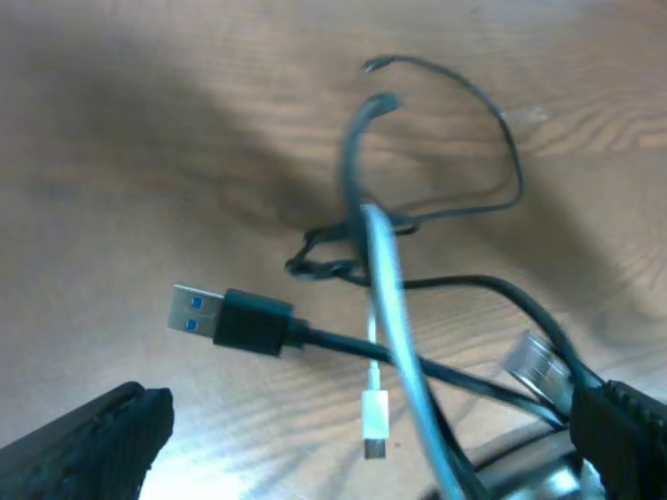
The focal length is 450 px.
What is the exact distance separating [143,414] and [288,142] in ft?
0.866

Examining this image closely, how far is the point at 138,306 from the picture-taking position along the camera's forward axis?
26.6 centimetres

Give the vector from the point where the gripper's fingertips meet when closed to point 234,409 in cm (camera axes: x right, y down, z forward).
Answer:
(-6.7, 6.2, 18.4)

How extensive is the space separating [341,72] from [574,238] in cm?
30.3

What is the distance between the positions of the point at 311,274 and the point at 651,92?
24.50 inches

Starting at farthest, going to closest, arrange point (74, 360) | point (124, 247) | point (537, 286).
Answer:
point (537, 286) > point (124, 247) > point (74, 360)

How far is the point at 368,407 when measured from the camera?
165 millimetres

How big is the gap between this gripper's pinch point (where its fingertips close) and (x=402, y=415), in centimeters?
25.3

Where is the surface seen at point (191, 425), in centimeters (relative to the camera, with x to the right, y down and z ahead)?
(-8.1, 10.1, 26.6)

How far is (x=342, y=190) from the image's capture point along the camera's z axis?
34.4 cm

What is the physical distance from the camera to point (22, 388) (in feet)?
0.775

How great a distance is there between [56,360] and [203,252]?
0.310 ft

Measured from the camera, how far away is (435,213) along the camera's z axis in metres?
0.382

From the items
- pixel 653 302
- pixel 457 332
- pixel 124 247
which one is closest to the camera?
pixel 124 247

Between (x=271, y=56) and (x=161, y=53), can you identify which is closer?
(x=161, y=53)

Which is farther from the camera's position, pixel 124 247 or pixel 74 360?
pixel 124 247

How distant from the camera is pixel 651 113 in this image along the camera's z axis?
1.994 feet

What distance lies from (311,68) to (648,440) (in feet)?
1.116

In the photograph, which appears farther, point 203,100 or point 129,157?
point 203,100

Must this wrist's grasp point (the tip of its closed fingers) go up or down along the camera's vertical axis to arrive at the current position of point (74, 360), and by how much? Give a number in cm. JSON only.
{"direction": "down", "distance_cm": 2.4}

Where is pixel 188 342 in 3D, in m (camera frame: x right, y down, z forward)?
(-0.085, 0.054, 0.274)

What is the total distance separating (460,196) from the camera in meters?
0.399

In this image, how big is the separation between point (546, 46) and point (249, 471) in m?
0.541

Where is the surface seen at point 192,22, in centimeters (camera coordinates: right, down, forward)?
(-9.5, -15.5, 31.6)

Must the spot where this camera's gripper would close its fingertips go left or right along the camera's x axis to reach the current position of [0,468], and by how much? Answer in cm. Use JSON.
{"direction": "left", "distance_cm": 5.4}

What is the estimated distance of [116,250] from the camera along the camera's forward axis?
0.267m

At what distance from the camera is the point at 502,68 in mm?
466
